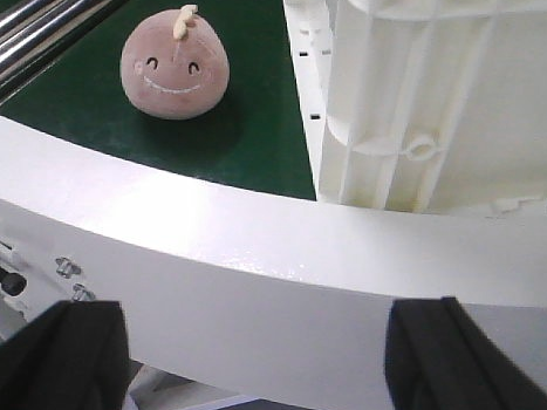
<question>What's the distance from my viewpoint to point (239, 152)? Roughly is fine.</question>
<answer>approx. 43 cm</answer>
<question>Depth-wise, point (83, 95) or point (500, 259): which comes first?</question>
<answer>point (500, 259)</answer>
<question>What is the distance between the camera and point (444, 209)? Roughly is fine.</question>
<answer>approx. 37 cm</answer>
